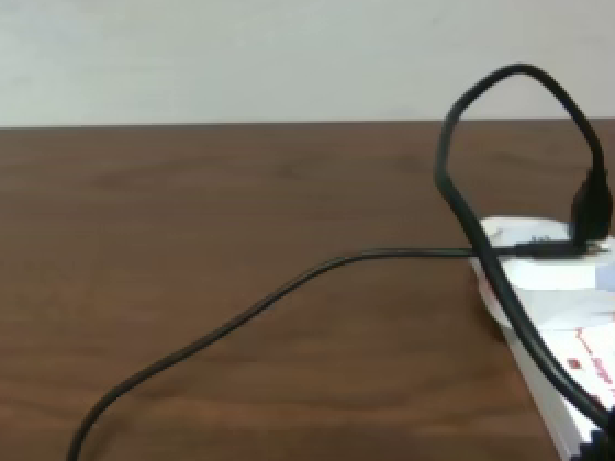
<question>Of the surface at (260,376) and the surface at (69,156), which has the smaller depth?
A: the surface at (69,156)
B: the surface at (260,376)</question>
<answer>B: the surface at (260,376)</answer>
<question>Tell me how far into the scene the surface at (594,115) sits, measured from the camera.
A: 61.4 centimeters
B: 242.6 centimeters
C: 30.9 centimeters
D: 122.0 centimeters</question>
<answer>A: 61.4 centimeters</answer>
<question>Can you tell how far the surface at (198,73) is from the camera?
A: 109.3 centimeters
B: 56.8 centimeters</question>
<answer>B: 56.8 centimeters</answer>
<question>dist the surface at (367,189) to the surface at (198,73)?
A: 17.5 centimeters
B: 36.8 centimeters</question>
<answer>A: 17.5 centimeters</answer>
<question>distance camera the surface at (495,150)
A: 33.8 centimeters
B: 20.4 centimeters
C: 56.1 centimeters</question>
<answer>C: 56.1 centimeters</answer>
